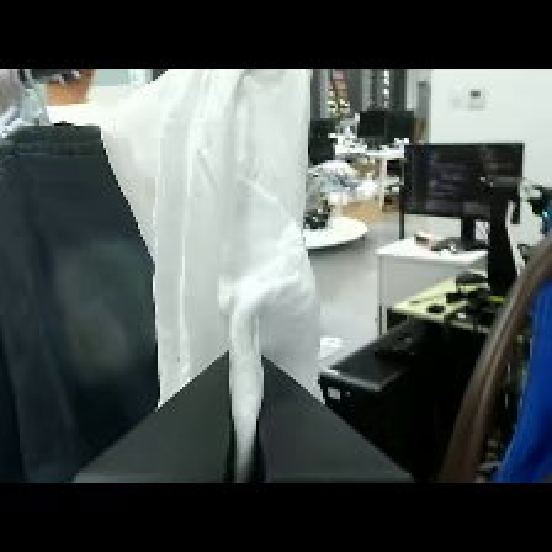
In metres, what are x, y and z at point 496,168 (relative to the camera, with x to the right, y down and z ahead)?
(1.614, -0.862, 3.564)

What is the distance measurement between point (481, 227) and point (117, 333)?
10.629 feet

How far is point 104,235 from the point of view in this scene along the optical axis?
0.732 metres

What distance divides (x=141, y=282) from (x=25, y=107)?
303 mm

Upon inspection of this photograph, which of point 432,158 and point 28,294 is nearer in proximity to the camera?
point 28,294

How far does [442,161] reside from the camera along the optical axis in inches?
143.28

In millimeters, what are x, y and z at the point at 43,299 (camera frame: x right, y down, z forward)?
(-246, -8, 708)

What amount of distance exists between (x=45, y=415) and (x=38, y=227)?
235 mm

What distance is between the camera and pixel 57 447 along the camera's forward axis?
2.351 ft

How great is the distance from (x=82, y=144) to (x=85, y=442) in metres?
0.380

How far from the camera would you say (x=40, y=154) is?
27.06 inches

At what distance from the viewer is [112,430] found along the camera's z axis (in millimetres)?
756

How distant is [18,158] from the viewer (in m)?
0.679

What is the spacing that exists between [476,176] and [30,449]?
345.2cm

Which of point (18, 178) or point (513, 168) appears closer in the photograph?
point (18, 178)

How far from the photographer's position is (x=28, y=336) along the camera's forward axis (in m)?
0.706

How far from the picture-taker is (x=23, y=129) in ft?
2.248

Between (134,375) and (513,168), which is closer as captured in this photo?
(134,375)

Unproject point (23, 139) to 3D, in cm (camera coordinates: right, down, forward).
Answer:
(-26.0, -20.1, 68.2)

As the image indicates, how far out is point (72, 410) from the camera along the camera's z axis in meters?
0.733

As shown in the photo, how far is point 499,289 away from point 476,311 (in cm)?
15.5
